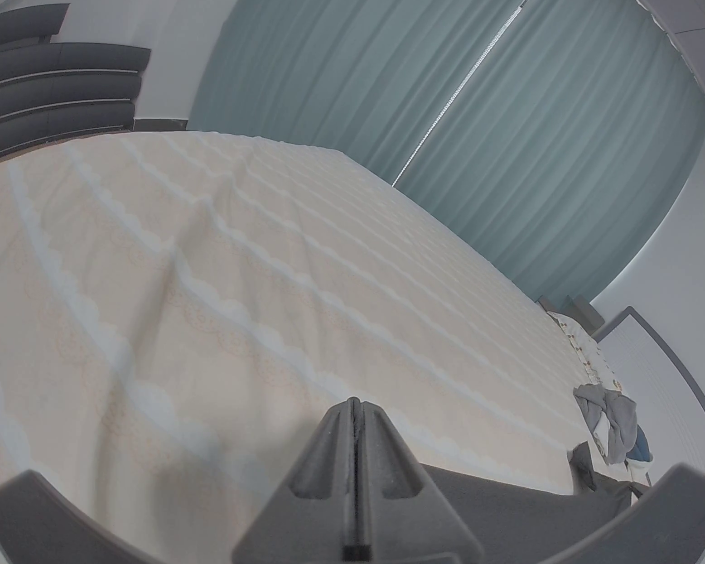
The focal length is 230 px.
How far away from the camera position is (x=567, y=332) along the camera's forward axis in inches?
38.59

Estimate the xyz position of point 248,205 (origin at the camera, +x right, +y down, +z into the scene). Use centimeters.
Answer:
(-12.9, -9.6, 27.1)

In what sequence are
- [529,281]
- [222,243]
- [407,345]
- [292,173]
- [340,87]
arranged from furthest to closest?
[529,281] > [340,87] > [292,173] > [407,345] > [222,243]

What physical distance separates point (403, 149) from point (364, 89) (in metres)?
0.417

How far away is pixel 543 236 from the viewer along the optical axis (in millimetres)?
1195

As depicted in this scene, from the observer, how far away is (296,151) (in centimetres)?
60.8

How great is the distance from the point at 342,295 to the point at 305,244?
81 millimetres

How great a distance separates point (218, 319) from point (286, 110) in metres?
1.600

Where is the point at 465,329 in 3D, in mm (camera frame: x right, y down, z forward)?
(174, 73, 338)

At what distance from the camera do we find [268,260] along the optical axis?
21.7 cm

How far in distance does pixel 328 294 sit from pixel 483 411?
21.5cm

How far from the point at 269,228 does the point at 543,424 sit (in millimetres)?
478

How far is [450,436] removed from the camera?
173 millimetres

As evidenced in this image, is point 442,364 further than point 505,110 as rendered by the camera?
No

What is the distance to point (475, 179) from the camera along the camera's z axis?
3.812 ft

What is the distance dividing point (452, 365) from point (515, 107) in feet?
4.797

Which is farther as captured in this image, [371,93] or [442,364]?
[371,93]

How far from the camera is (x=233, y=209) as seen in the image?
0.246 meters

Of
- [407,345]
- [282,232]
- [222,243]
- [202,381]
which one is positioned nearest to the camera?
[202,381]

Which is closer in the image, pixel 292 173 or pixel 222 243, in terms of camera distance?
pixel 222 243

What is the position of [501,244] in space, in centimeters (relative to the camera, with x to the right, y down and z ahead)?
(91.3, -23.4, 128.2)

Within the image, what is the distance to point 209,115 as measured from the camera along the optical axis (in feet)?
4.629

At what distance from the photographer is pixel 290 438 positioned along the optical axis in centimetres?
11.5
